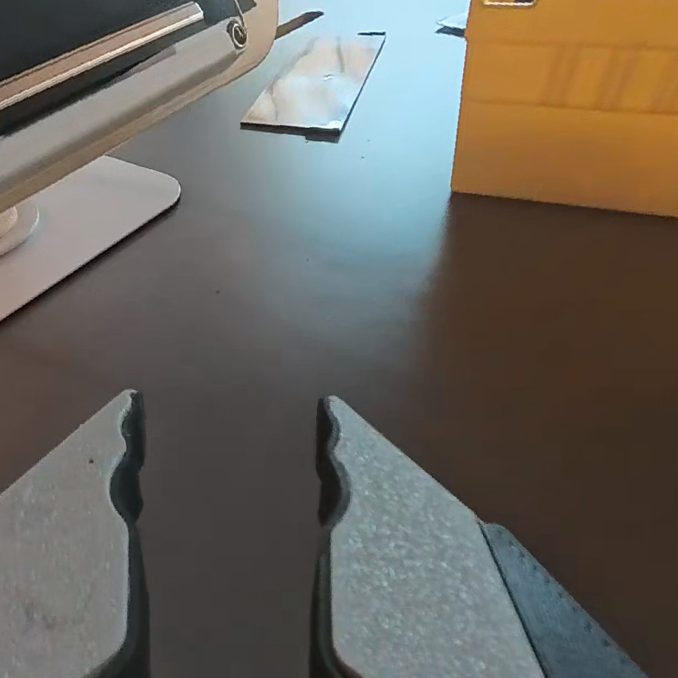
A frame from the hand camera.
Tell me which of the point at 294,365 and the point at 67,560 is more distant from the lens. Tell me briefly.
Looks like the point at 294,365.

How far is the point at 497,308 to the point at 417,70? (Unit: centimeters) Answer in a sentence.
I get 30.3 centimetres.

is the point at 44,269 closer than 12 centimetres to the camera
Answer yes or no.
No

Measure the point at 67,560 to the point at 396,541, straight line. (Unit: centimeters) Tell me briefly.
Straight line: 4.9 centimetres.

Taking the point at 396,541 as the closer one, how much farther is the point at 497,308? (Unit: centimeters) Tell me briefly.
Close to 21.4 centimetres.

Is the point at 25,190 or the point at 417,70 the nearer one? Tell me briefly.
The point at 25,190, it seems.

